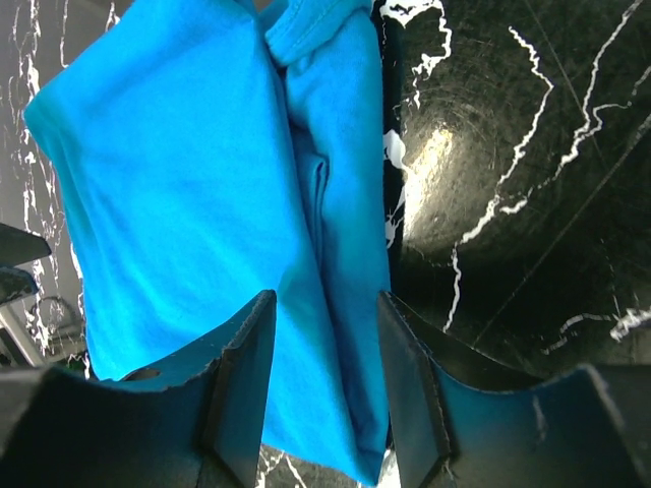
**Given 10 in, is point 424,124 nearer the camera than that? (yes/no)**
Yes

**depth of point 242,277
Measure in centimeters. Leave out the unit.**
17.0

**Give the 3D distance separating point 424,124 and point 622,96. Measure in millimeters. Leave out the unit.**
54

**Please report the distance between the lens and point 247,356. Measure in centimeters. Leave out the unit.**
10.0

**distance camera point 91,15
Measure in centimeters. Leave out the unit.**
23.4

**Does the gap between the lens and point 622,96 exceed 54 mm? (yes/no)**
Yes

